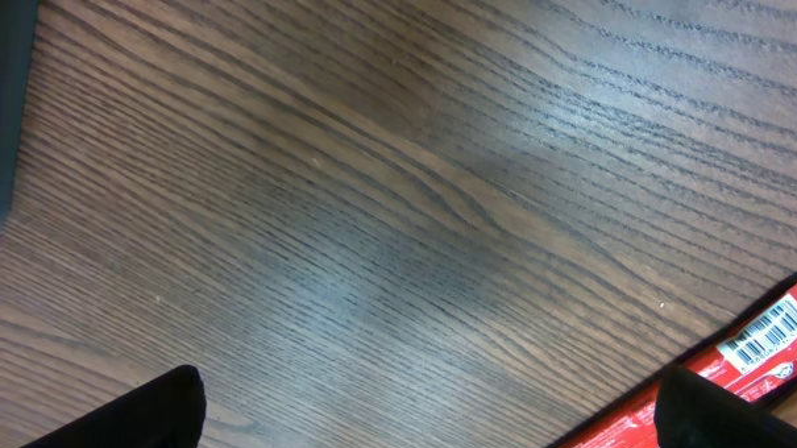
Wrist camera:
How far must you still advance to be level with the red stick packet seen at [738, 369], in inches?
Approx. 2.3in.
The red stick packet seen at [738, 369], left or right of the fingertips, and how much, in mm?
Should be 127mm to the right.
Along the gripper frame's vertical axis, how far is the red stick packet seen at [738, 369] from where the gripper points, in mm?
Move 50mm down.
